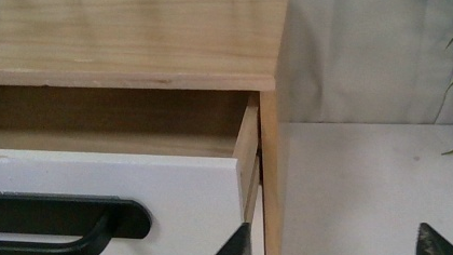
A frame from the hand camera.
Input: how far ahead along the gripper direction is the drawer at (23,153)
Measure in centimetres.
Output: 12.3 cm.
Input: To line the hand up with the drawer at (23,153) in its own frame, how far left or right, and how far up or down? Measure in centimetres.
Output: 15.6 cm to the left / 5.7 cm down.
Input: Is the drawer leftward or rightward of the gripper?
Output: Left.
